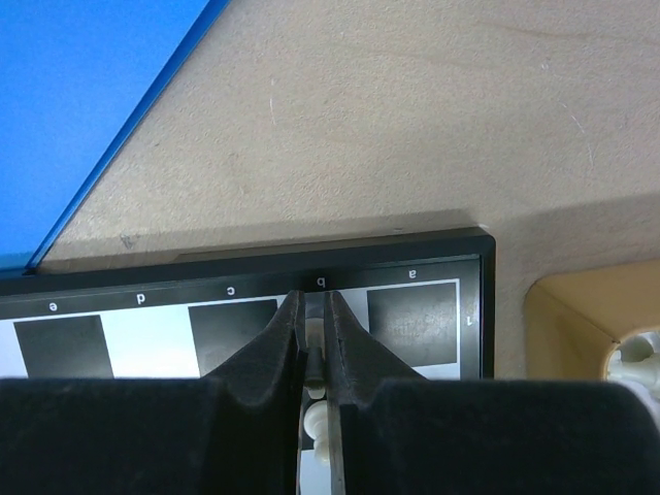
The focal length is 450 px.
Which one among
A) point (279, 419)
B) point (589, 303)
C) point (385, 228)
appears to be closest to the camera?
point (279, 419)

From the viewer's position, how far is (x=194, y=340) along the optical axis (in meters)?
0.159

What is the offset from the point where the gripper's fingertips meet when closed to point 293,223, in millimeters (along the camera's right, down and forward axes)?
(-9, -27, 18)

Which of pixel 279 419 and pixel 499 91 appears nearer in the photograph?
pixel 279 419

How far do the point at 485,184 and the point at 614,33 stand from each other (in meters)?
0.066

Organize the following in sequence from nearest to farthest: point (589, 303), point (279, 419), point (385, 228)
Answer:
point (279, 419)
point (589, 303)
point (385, 228)

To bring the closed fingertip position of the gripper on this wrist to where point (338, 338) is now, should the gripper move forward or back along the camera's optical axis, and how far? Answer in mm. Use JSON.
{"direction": "back", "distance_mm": 50}

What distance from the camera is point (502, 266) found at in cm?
17.4

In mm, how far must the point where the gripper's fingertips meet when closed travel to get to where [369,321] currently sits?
24

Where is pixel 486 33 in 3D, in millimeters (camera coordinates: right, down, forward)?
(53, -73, 154)

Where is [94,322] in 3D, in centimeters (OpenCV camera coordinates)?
(-8.4, 2.7, 15.6)

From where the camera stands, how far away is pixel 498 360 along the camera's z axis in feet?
0.598

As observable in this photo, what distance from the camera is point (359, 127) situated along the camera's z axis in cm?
16.0

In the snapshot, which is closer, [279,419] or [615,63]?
[279,419]

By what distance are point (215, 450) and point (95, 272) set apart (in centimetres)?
13.6

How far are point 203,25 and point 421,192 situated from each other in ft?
0.307

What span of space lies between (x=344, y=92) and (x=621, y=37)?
97mm

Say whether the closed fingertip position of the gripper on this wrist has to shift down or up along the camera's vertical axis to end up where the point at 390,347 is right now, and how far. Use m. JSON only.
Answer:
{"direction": "down", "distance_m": 0.019}

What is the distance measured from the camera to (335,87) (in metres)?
0.156

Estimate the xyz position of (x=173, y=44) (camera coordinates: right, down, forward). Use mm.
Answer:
(-50, -64, 142)

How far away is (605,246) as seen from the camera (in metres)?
0.174

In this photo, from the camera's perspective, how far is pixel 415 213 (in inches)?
6.62

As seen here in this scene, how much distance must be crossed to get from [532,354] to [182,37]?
169 millimetres

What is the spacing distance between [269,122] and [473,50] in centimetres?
7.5

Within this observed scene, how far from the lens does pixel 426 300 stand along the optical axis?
15.9 centimetres

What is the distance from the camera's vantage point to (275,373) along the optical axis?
0.264 feet
